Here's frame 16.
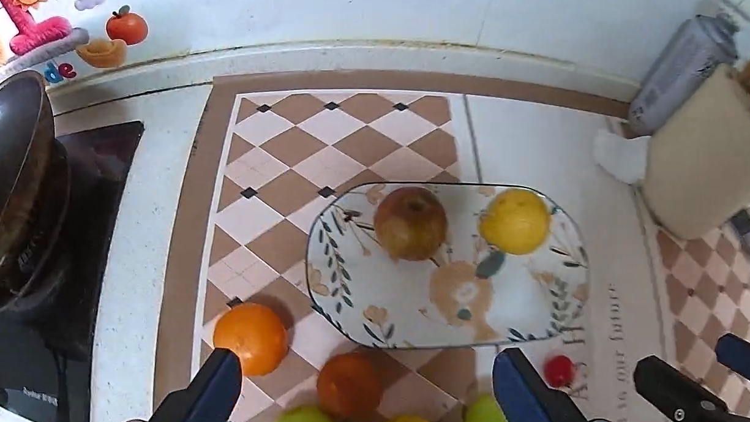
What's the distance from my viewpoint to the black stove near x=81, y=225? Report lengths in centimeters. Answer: 36.7
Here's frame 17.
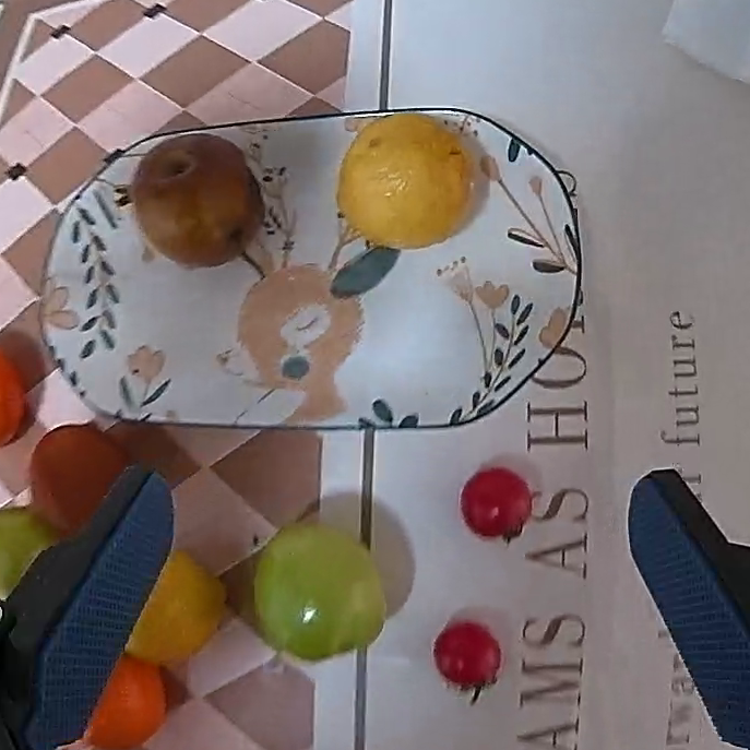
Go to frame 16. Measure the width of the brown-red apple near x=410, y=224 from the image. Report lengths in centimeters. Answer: 6.4
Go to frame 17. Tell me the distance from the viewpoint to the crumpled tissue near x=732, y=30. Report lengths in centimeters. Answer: 34.2
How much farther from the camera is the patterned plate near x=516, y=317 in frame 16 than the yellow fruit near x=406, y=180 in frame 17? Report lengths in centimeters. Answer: 5.2
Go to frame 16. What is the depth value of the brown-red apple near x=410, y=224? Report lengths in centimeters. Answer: 30.9
